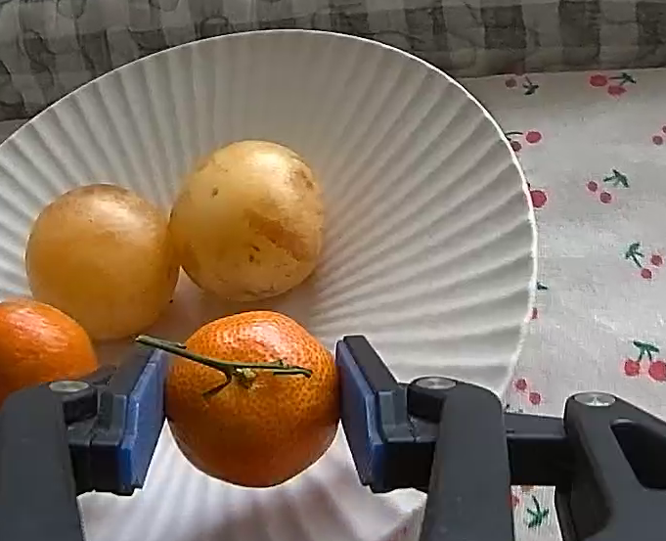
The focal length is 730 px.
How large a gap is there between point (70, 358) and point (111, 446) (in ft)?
0.28

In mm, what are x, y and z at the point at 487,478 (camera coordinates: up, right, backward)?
(-23, 17, -78)

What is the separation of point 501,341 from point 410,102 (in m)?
0.09

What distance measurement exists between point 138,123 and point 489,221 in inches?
5.66

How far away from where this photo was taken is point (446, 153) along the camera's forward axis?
21.5 centimetres

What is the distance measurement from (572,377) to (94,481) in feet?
0.48

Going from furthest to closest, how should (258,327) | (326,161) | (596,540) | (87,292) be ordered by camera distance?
(326,161) > (87,292) > (258,327) > (596,540)

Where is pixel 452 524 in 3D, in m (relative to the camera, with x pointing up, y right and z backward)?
(-0.025, 0.012, -0.069)

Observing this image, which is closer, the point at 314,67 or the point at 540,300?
the point at 540,300

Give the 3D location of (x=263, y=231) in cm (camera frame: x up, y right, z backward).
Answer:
(1.1, -2.0, -20.8)

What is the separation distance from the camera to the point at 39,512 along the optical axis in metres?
0.07

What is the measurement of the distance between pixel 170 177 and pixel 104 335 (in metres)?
0.07

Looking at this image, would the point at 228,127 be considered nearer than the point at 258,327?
No

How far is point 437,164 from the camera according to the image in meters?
0.22

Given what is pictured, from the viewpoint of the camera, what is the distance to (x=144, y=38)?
0.30 m

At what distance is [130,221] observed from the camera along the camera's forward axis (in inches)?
8.62

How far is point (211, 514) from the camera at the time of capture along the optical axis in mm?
177

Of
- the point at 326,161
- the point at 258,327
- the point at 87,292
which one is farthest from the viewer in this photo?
the point at 326,161

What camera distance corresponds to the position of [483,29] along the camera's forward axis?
0.875 feet

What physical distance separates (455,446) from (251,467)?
5.5 centimetres

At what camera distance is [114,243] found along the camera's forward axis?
215 mm

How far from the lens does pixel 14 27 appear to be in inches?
12.21

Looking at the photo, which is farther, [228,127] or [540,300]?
[228,127]
